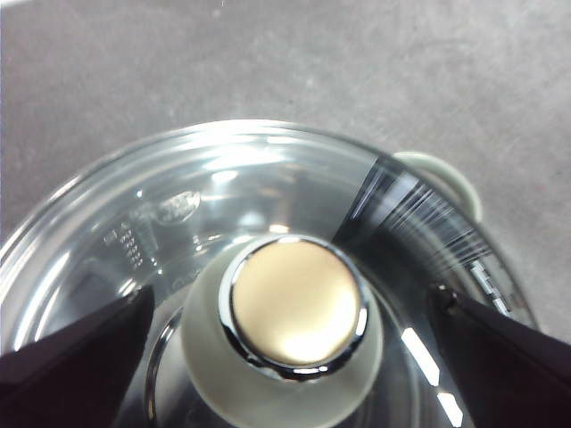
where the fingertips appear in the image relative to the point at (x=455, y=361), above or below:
Above.
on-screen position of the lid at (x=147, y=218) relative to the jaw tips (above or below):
Above.
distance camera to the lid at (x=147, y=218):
21.0 centimeters.
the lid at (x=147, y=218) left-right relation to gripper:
Left.
